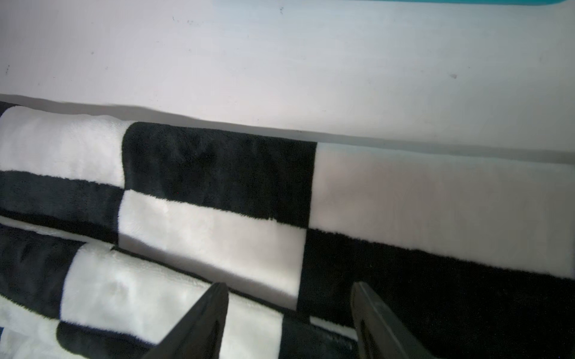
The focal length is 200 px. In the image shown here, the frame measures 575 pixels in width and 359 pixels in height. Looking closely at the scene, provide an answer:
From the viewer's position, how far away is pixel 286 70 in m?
0.171

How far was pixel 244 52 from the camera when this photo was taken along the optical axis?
0.179 m

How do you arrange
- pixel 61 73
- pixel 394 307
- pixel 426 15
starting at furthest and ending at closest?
pixel 61 73
pixel 426 15
pixel 394 307

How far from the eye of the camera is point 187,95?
0.599 feet

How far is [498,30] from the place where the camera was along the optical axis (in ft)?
0.485

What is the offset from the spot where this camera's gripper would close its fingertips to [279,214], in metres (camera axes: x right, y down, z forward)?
(-0.007, -0.026, 0.049)

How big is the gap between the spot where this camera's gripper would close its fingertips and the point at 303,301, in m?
0.051

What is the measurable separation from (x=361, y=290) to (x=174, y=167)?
0.480 feet

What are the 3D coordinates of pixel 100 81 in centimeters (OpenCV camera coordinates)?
(-18.7, -9.0, 20.1)

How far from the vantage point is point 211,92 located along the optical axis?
0.587ft

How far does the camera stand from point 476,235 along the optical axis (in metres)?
0.125

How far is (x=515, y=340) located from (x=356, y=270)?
8.8cm

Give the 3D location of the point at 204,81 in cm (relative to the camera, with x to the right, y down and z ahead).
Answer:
(-7.5, -8.1, 18.2)

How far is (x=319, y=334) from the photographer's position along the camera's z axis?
129 millimetres

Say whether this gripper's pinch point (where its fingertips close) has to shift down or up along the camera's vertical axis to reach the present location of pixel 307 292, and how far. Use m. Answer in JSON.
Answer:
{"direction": "down", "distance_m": 0.022}

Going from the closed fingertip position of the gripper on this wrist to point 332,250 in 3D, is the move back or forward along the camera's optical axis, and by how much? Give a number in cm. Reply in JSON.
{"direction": "forward", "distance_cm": 4.3}

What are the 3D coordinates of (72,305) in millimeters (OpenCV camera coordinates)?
(-161, 89, 151)

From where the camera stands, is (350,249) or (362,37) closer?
(350,249)

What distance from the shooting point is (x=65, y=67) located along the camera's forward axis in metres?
0.211

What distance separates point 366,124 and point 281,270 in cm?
11.8

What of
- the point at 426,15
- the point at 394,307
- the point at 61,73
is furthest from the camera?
the point at 61,73

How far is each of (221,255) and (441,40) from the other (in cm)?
22.5

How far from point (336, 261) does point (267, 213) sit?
0.056 metres

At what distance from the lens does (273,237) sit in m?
0.144

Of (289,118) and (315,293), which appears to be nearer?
(315,293)

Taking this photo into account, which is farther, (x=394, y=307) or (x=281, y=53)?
(x=281, y=53)

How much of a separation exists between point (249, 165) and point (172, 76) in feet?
0.393
